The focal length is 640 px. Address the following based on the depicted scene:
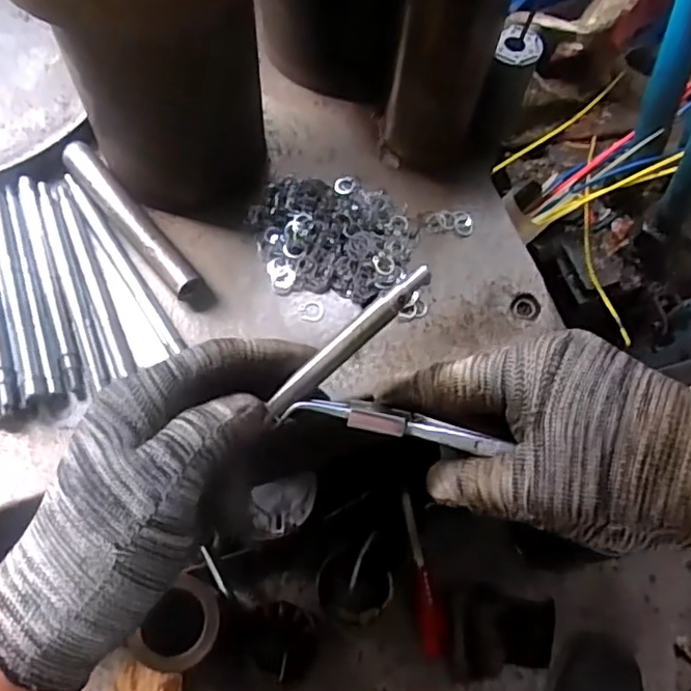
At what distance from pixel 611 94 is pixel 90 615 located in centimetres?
65.7

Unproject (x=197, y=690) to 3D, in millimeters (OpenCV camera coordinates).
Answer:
(-162, 378, 706)

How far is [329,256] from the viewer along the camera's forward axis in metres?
0.427

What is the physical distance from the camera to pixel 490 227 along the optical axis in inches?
18.01

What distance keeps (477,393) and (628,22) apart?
0.486m

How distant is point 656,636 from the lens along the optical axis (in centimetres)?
76.5

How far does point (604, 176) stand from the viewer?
53.9cm

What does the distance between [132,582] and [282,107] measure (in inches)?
14.79

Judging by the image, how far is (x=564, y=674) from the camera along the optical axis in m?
0.724

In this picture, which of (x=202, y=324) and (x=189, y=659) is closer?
(x=202, y=324)

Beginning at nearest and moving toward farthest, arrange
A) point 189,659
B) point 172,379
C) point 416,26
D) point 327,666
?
point 172,379
point 416,26
point 189,659
point 327,666

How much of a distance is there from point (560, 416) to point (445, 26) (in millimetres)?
256

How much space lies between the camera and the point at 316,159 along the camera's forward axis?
47.8cm

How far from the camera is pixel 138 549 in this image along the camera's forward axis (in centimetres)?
23.5

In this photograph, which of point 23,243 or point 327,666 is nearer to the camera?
point 23,243

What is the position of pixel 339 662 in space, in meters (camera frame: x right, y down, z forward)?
(-0.006, 0.360, 0.732)

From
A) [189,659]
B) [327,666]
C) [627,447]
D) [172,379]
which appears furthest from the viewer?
[327,666]

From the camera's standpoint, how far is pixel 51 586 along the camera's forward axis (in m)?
0.234

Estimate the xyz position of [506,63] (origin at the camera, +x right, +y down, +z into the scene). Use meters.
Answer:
(0.108, -0.189, 0.433)

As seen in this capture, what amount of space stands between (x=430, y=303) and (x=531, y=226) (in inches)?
7.07

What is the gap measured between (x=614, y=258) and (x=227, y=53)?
0.364 metres

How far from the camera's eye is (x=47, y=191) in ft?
1.439

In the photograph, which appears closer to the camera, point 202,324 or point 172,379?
point 172,379
